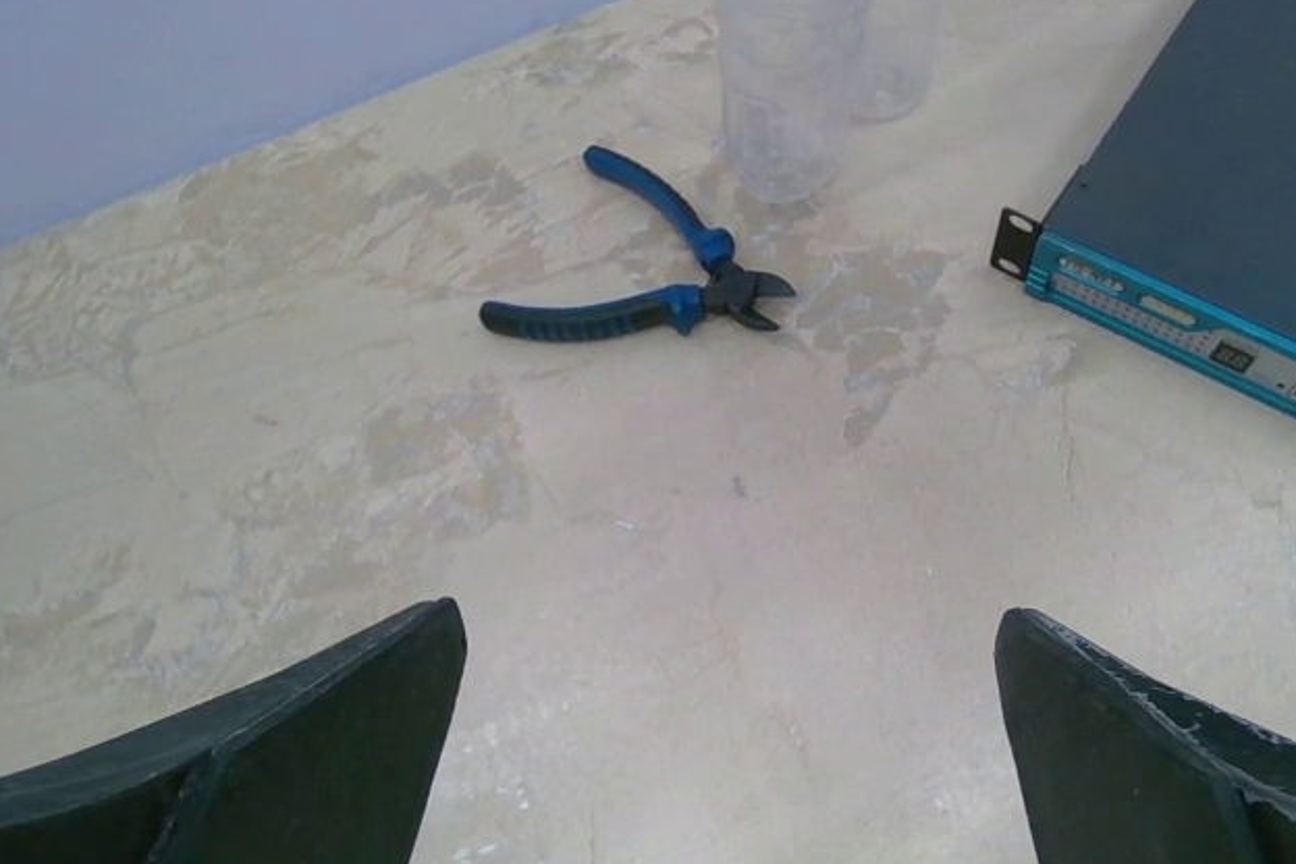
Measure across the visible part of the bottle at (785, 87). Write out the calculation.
Real size ≈ 5.6 cm
Edges: (723, 87), (852, 87)
Size in the image = 852 - 723 = 129 px
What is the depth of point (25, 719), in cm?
38.5
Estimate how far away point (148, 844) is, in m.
0.074
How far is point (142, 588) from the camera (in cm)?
40.7
